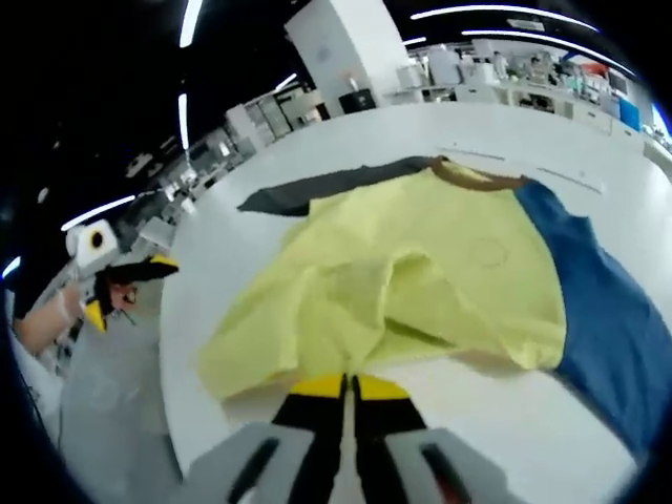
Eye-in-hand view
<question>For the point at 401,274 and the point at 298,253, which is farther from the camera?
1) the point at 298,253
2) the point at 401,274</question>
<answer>1</answer>
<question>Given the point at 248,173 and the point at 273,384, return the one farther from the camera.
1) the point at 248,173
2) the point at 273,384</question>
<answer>1</answer>
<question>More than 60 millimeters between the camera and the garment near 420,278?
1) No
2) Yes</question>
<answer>2</answer>
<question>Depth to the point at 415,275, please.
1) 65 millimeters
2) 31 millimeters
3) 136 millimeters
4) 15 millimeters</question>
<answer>3</answer>
